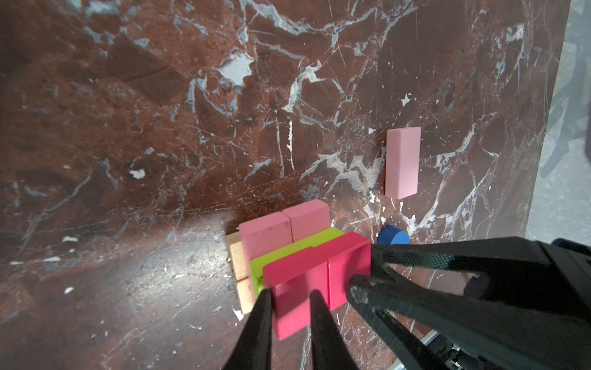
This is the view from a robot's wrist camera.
The pink bar located at [403, 139] or the lime-green bar located at [315, 240]: which one is farther away from the camera?
Answer: The pink bar
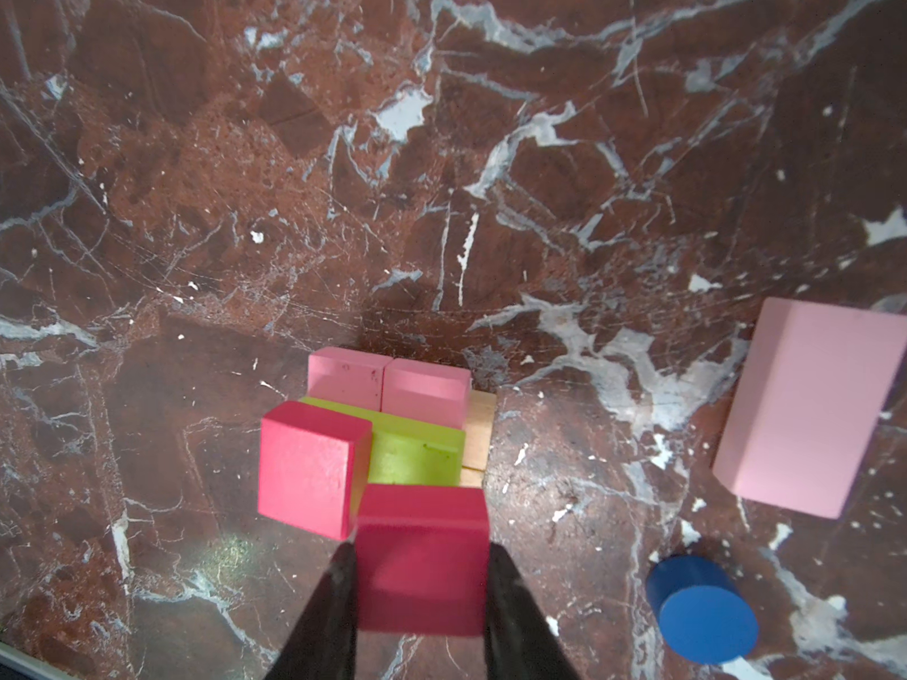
The red cube located at [424, 527] or the pink bar located at [825, 355]: which one is farther away from the camera?
Answer: The pink bar
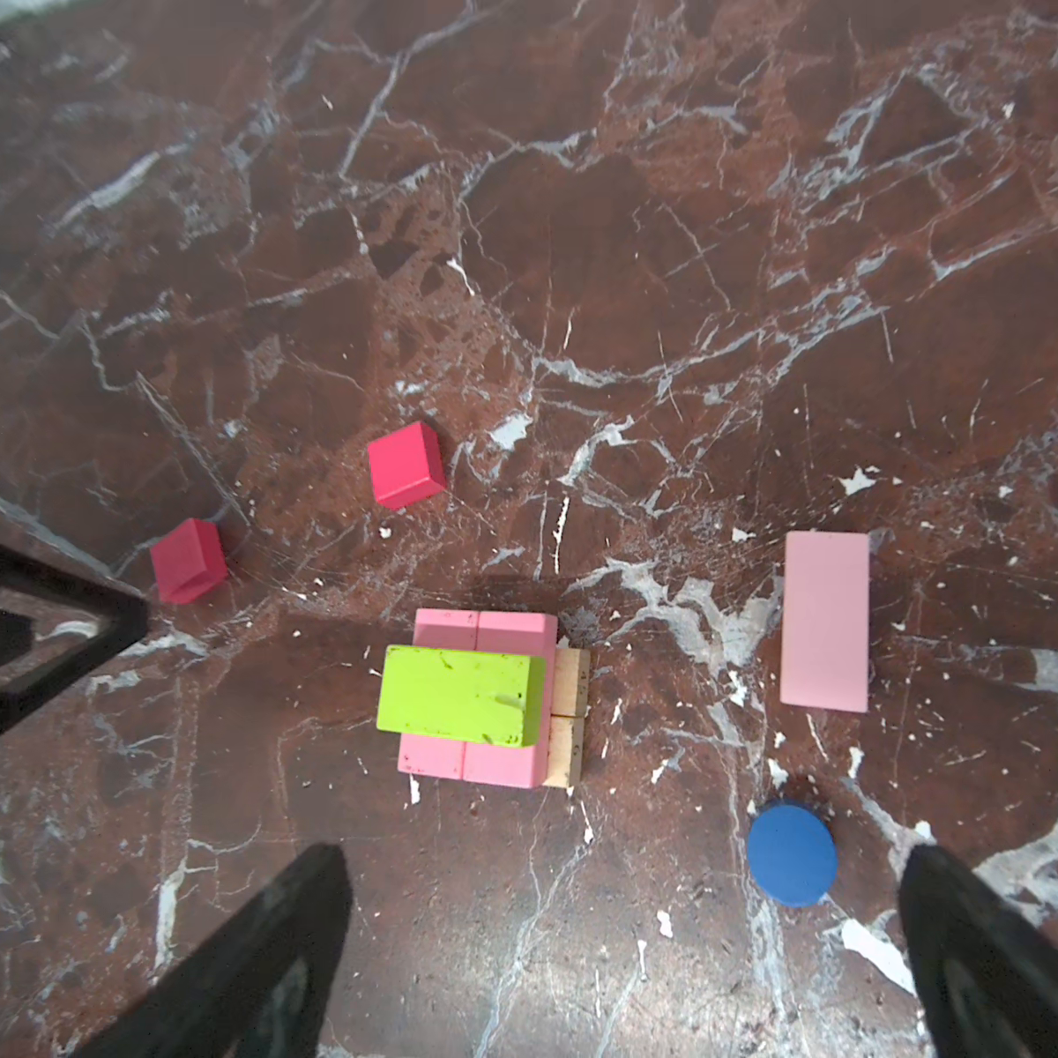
The blue disc or the red cube located at [189, 563]: which one is farther away from the camera?
Answer: The red cube
